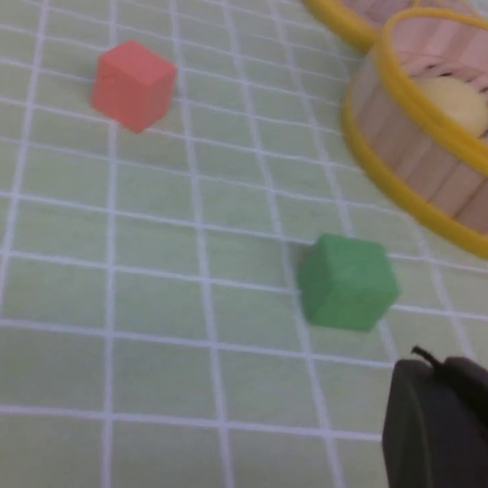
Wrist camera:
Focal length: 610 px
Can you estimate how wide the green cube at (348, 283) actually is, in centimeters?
Roughly 5.3 cm
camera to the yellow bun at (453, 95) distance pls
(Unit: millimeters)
Roughly 398 mm
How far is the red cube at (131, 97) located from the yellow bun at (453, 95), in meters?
Roughly 0.208 m
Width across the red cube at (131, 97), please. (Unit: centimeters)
Roughly 5.1 cm
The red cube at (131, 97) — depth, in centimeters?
Roughly 36.0 cm
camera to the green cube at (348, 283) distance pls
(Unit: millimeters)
Roughly 290 mm
